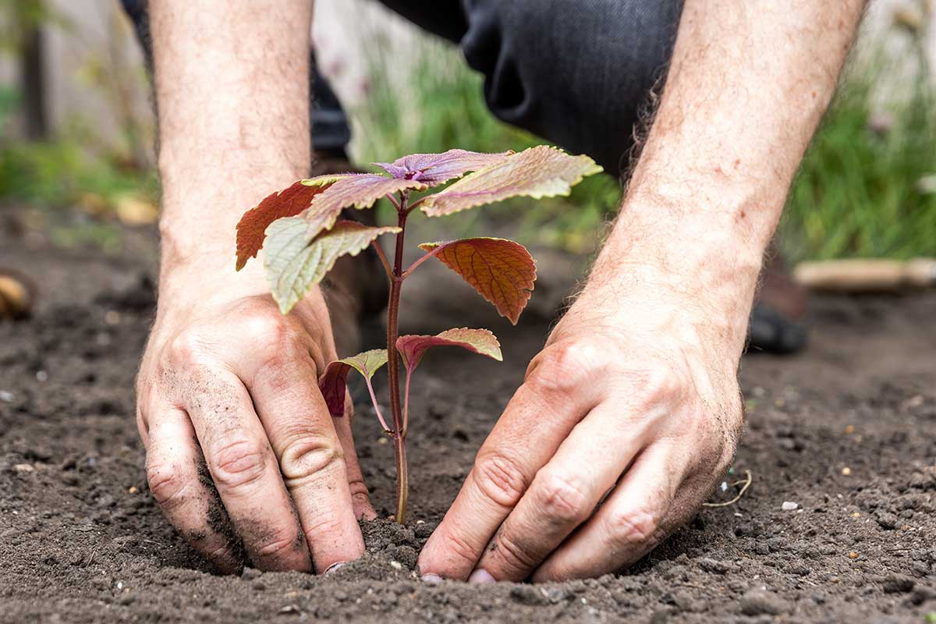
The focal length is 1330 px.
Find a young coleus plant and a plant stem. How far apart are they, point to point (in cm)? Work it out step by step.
Young coleus plant: at (476, 260), depth ~ 58.2 cm
Plant stem: at (395, 363), depth ~ 59.9 cm
Gap in the image plane ~ 5.8 cm
Depth gap = 59.9 - 58.2 = 1.7 cm
Straight-line distance = sqrt(gap in the image plane**2 + depth gap**2) = sqrt(5.8**2 + 1.7**2) = 6.0 cm
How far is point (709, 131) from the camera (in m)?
0.637
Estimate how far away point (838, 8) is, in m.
0.673
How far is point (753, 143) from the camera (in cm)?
63.8
